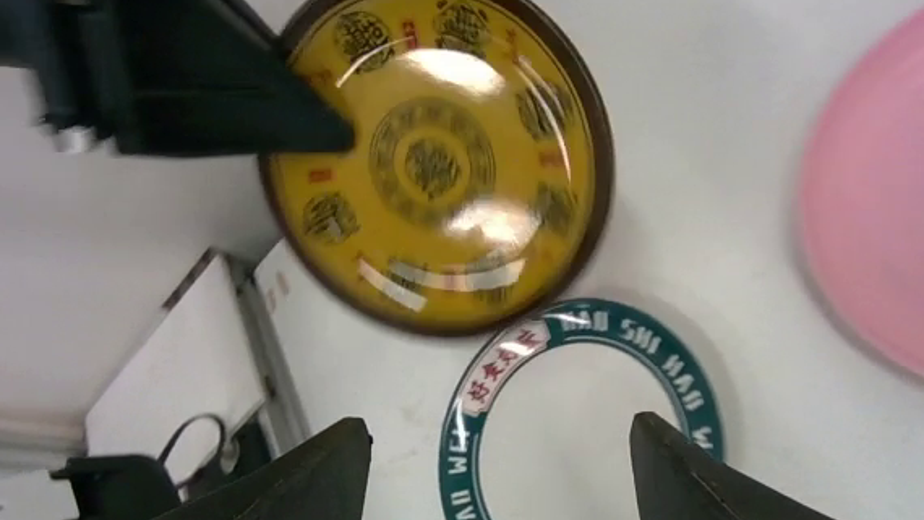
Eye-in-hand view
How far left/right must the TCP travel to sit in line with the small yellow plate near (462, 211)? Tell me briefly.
That's 19 millimeters left.

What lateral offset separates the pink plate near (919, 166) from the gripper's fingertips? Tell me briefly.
Maybe 194 millimeters right.

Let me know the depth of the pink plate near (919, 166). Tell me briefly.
300 millimeters, roughly.

